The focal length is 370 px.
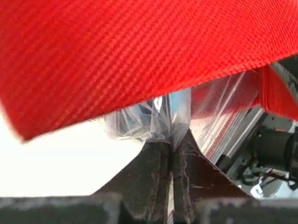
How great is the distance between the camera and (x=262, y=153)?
1.846 ft

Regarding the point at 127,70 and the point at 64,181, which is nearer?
the point at 127,70

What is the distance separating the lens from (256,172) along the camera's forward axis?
59.2 cm

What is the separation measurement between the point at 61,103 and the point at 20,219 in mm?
43

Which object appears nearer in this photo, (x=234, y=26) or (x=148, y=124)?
(x=234, y=26)

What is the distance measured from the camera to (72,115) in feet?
0.245

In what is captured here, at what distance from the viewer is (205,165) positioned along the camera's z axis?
97 mm

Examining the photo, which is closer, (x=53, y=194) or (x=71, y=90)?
(x=71, y=90)

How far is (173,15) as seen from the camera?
0.090 meters

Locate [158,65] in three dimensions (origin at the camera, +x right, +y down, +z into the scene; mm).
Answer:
(2, -11, 82)

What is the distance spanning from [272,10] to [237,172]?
0.494 metres

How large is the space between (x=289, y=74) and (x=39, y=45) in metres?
0.095

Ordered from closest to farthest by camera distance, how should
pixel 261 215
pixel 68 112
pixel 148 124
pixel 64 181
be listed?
1. pixel 261 215
2. pixel 68 112
3. pixel 148 124
4. pixel 64 181

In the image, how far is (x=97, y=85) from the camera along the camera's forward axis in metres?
0.078

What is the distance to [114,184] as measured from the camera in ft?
0.291

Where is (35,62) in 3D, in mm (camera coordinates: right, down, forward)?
(-24, -11, 79)

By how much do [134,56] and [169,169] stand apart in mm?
34

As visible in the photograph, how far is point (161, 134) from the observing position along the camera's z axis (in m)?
0.123

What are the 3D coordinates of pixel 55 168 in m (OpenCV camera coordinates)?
(-0.095, 0.058, 0.387)

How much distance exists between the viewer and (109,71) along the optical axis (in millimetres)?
79

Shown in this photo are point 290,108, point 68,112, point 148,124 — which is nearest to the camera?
point 68,112
